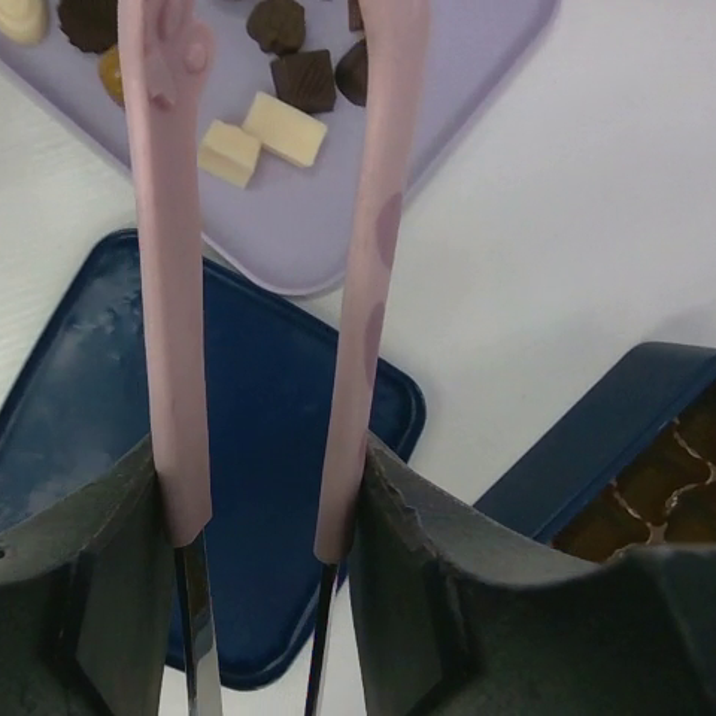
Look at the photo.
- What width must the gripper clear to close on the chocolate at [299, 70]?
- 27 mm
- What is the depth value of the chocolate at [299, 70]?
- 294 mm
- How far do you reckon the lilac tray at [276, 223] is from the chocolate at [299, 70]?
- 69 mm
